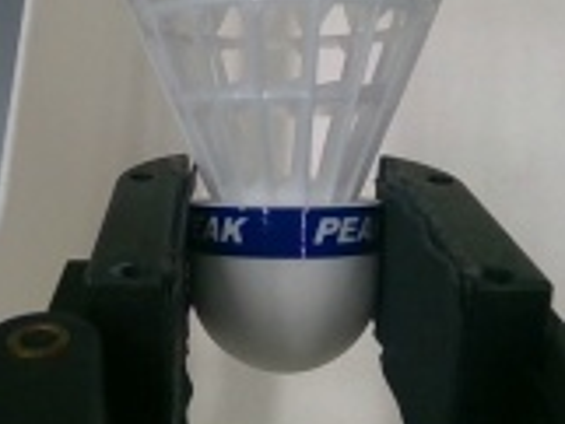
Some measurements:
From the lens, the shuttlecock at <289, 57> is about 72 mm away.
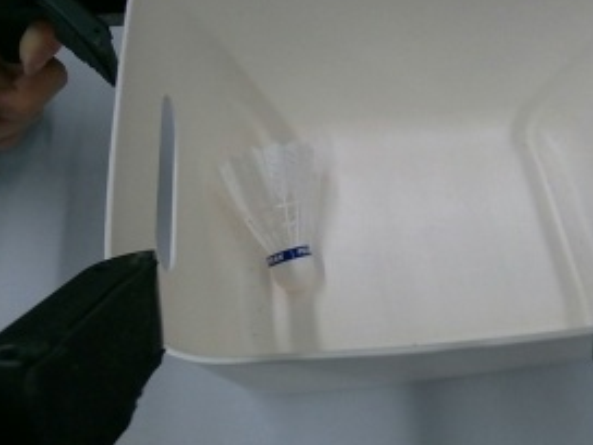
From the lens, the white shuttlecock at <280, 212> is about 275 mm away.
